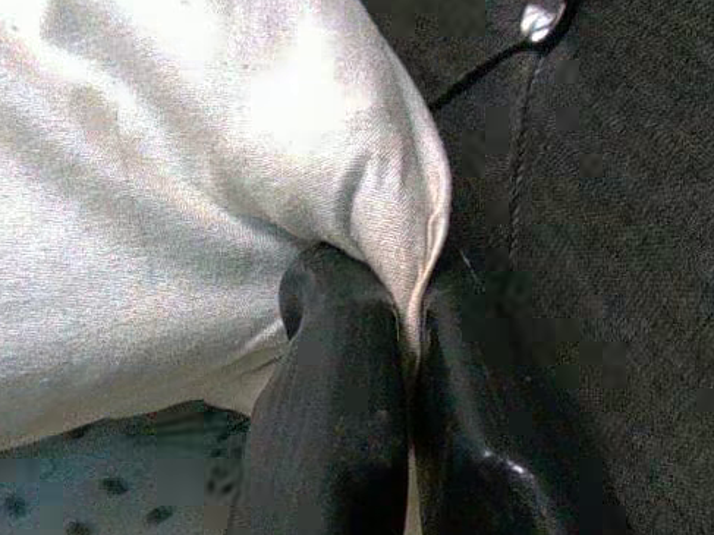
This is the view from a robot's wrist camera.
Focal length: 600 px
Which is nearer to us in this shot, the surface at <697, 280> or the surface at <164, 288>?
(a) the surface at <164, 288>
(b) the surface at <697, 280>
(a) the surface at <164, 288>
From where this photo was taken, how far away is the surface at <145, 154>?
(a) 227 millimeters
(b) 99 millimeters
(c) 345 millimeters
(d) 150 millimeters
(b) 99 millimeters
What distance is there between the surface at <85, 373> and the surface at <145, 154>?
(a) 37 millimeters
(b) 19 millimeters
(c) 74 millimeters
(a) 37 millimeters
Between the surface at <46, 128> and the surface at <399, 299>, what's closest to the camera?
(a) the surface at <399, 299>
(b) the surface at <46, 128>
(a) the surface at <399, 299>
How far back from the lens is the surface at <41, 159>?
(a) 55 millimeters
(b) 100 millimeters
(b) 100 millimeters
depth from camera for the surface at <85, 373>
(a) 97 millimeters
(b) 199 millimeters
(c) 139 millimeters
(d) 285 millimeters
(a) 97 millimeters
